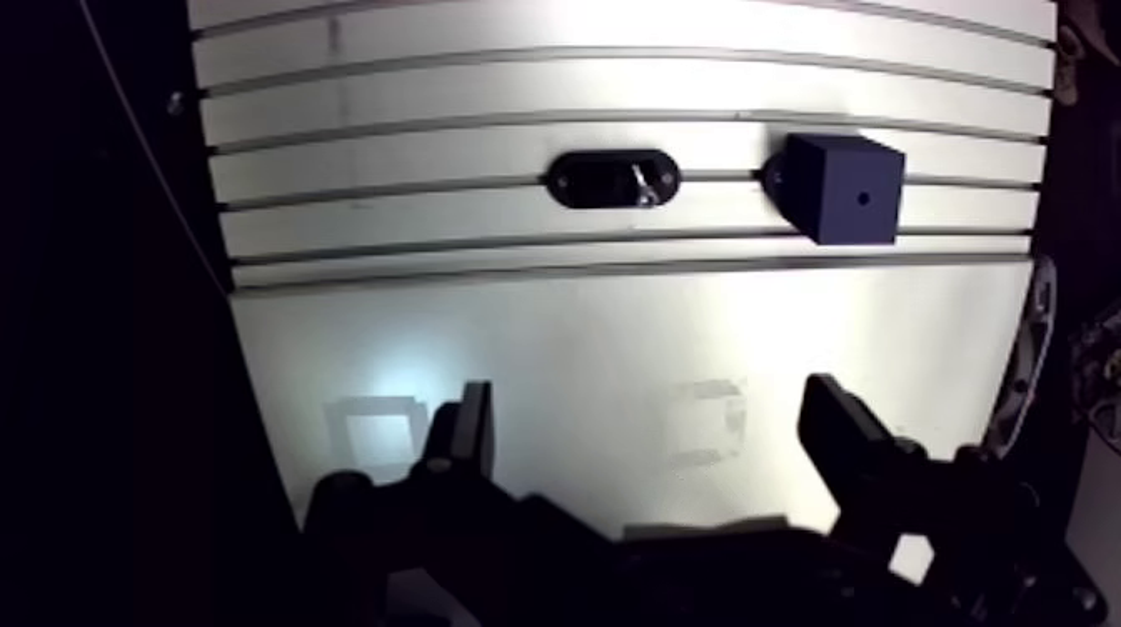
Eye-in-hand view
[INFO] the black oval holder @ (584,177) len: 110 mm
[INFO] width (the black oval holder @ (584,177)): 46 mm
[INFO] more distant: the bare table @ (499,334) or the dark blue cube @ (848,189): The bare table
[INFO] Euclidean distance the black oval holder @ (584,177) to the bare table @ (499,334): 152 mm
